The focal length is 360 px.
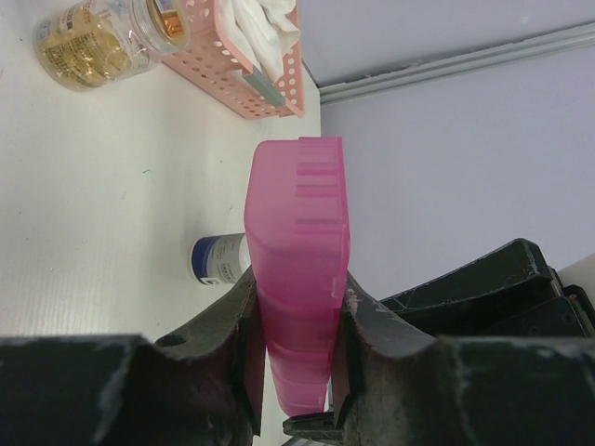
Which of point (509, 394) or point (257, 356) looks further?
point (257, 356)

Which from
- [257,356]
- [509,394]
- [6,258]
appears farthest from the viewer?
[6,258]

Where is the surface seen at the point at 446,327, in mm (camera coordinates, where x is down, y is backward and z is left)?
(52, -180, -72)

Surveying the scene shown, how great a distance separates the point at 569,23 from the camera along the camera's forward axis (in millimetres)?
725

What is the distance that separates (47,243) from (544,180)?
2.615 ft

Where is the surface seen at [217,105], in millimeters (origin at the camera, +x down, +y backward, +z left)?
(-143, -443, 106)

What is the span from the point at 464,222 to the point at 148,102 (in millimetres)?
636

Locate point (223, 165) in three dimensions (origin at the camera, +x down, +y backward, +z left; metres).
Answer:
(-0.069, -0.442, 0.097)

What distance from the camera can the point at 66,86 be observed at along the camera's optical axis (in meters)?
0.257

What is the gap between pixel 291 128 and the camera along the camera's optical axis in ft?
2.199

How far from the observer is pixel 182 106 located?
0.380 meters

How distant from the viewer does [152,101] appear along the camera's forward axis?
338 millimetres

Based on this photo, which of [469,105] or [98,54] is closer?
[98,54]

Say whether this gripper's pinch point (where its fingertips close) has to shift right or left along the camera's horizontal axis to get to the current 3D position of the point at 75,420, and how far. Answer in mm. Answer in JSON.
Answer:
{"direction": "left", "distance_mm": 17}

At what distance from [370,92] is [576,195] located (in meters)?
0.486

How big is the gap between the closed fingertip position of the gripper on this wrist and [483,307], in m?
0.088

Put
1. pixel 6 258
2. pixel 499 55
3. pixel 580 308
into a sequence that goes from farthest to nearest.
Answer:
pixel 499 55 > pixel 6 258 > pixel 580 308

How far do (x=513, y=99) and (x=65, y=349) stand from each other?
2.947 ft

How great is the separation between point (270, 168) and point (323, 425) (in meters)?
0.117

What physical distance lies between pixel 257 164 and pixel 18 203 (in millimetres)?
207

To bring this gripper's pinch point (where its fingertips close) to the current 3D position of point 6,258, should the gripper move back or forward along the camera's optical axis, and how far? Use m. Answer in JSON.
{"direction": "forward", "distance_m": 0.062}

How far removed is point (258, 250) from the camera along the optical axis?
0.083 meters

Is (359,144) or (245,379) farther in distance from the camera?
(359,144)

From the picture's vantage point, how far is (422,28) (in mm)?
735

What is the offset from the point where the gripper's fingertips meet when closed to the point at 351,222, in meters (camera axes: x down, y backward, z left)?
(-0.019, -0.685, -0.114)

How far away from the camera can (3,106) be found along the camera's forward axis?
0.219m

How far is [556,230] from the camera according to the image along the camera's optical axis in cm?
67.8
